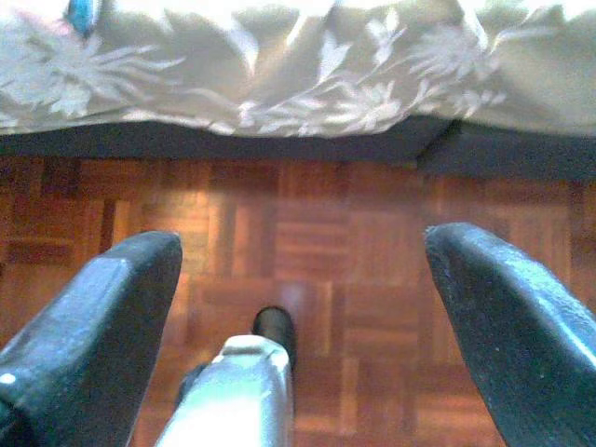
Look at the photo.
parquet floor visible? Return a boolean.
true

